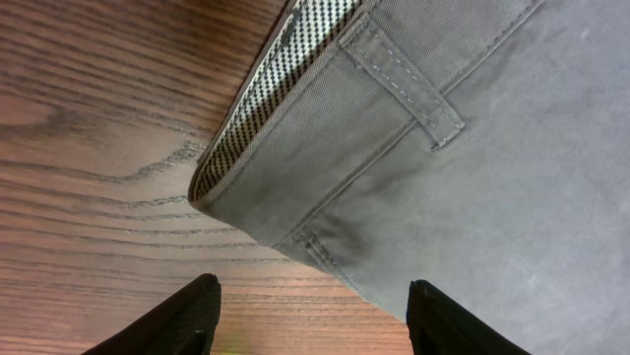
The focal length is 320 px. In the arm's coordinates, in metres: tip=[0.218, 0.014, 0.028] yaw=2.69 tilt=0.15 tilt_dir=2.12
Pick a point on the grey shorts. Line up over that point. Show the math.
Grey shorts: at (429, 166)
Spot straight below the gripper: (301, 214)
Error right in the image: about 0.051 m
Error up in the image: about 0.018 m
Image right, in the arm's axes = (cos(yaw), sin(yaw)) = (cos(2.69), sin(2.69)) = (-0.900, 0.436)
Image up, in the arm's axes = (-sin(yaw), cos(yaw)) = (-0.436, -0.900)
Move = error right * image right + error up * image up = 0.051 * (-0.900, 0.436) + 0.018 * (-0.436, -0.900) = (-0.054, 0.006) m
New position = tip + move = (0.218, 0.014) + (-0.054, 0.006) = (0.164, 0.020) m
Length of the move = sqrt((-0.054)^2 + 0.006^2) = 0.054 m
Lined up already (within 0.02 m)? 0.054 >= 0.02, so no
